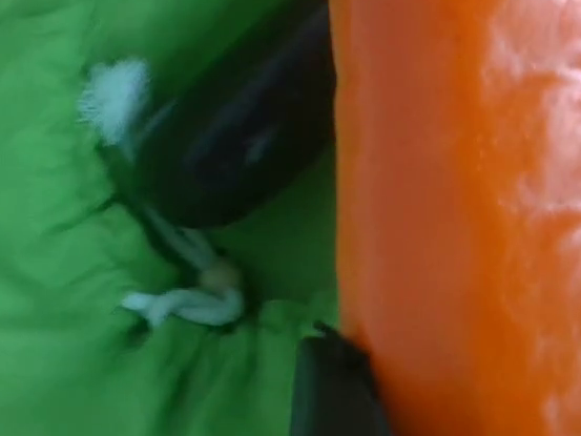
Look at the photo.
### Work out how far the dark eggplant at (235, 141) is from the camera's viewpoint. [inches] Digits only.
10.6

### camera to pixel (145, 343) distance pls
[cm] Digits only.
29.1

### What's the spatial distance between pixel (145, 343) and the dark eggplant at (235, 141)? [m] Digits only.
0.071

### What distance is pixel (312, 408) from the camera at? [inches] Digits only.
3.8

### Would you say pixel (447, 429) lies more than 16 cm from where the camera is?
no

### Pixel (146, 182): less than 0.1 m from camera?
no

